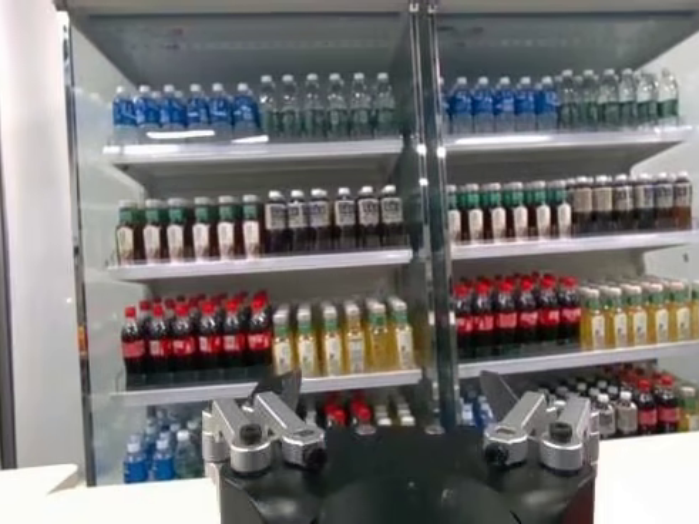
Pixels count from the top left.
Is distance camera to the spot at pixel column 696, row 261 smaller than 4 metres?

Yep

How far is the spot at pixel column 291, row 100 away from the spot at pixel column 356, row 412? Tell me briefly.

Looks like 0.98 metres.

Depth of the spot at pixel column 291, row 100 from the viewer? Tell me briefly.

1.47 metres or so.

Give me the range from the camera to the spot at pixel column 658, row 77. Tell me briefly.

Approximately 1.53 metres.

From this vantage point, how far off is the spot at pixel column 675, row 264? Tell me briefly.

About 1.64 metres.

Need the farther of the spot at pixel column 356, row 412 and the spot at pixel column 571, row 161 from the camera. Tell me briefly.

Looks like the spot at pixel column 571, row 161.

